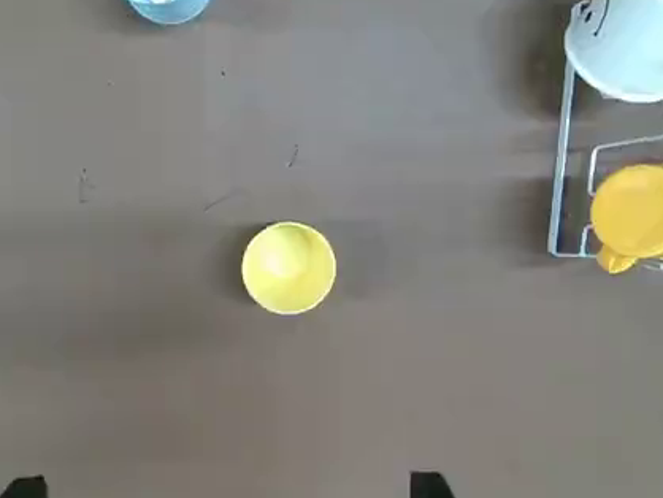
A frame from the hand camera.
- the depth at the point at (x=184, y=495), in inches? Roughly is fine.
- It's roughly 24 in from the lens.
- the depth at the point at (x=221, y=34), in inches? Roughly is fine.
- It's roughly 21 in from the lens.
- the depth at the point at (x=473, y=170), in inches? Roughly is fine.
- It's roughly 23 in from the lens.
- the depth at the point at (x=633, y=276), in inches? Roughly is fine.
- It's roughly 24 in from the lens.
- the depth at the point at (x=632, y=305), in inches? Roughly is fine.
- It's roughly 25 in from the lens.
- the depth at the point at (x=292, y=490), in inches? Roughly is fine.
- It's roughly 25 in from the lens.
